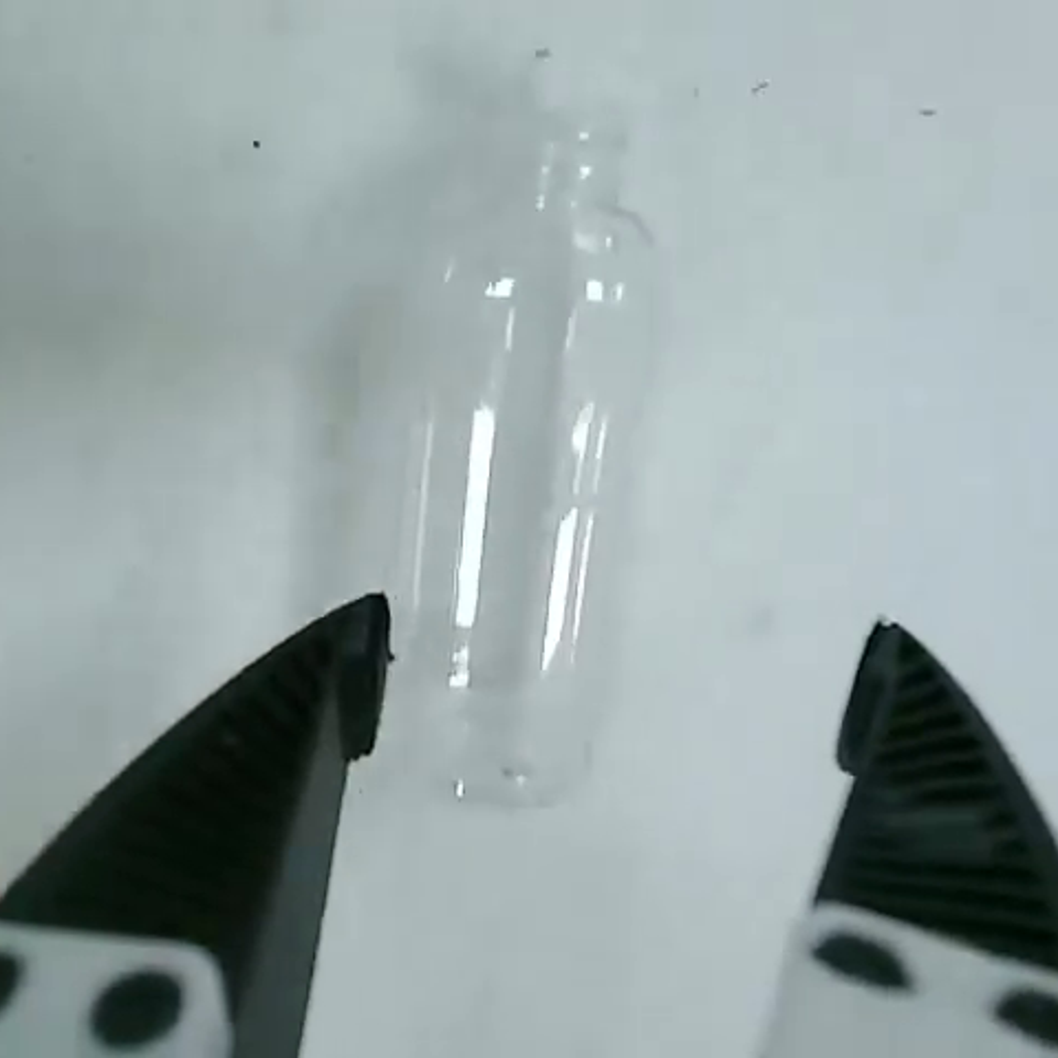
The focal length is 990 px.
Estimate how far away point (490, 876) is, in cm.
21.1
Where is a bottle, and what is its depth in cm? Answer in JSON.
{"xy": [532, 314], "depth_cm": 18.8}
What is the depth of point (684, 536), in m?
0.20
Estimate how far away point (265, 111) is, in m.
0.17
